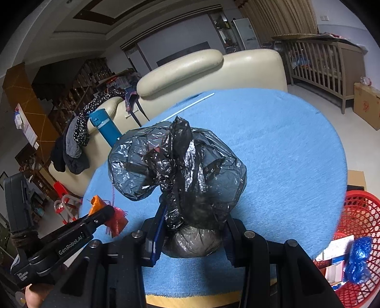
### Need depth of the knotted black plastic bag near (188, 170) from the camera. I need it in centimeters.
8.2

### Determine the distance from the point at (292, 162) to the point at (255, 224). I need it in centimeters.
13.5

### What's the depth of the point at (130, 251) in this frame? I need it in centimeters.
5.8

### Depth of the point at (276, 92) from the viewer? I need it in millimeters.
480

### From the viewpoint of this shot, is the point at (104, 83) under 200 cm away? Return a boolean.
false

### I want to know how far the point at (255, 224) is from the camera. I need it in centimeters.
17.6

